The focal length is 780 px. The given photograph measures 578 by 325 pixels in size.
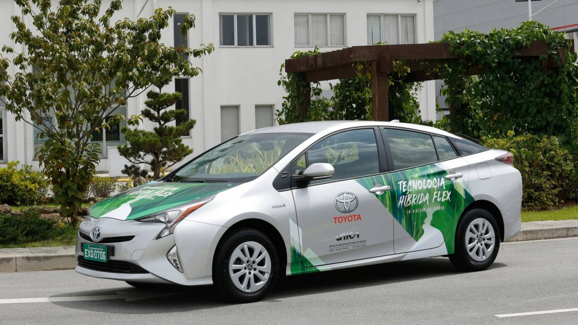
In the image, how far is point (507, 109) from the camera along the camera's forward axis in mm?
14938

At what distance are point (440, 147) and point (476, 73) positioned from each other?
7.31m

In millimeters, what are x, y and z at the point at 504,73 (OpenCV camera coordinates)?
(4080, -1689, 14742)

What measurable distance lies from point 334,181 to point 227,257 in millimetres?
1324

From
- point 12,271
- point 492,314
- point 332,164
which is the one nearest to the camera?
point 492,314

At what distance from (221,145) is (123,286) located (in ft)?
5.73

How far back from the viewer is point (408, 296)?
278 inches

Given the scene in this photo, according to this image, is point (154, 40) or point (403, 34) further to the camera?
point (403, 34)

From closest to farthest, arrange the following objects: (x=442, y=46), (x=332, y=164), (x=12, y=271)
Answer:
1. (x=332, y=164)
2. (x=12, y=271)
3. (x=442, y=46)

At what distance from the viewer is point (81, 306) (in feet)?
22.4

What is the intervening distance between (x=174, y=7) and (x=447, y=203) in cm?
2347

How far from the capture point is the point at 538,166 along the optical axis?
14.1 m

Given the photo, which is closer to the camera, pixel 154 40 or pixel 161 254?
pixel 161 254

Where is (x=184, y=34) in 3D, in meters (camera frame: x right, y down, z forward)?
(-1.55, -1.90, 11.54)

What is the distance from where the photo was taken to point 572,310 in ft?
21.0

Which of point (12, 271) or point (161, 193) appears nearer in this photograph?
point (161, 193)

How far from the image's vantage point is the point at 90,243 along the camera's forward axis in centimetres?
673

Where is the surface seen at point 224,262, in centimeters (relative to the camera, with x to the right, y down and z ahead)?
(-53, 83, 649)

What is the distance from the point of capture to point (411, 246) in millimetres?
7664

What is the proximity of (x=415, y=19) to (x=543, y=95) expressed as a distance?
17.9m

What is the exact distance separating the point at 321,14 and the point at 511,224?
77.0 feet

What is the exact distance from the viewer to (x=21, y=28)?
11211 millimetres

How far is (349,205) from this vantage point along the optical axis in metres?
7.20
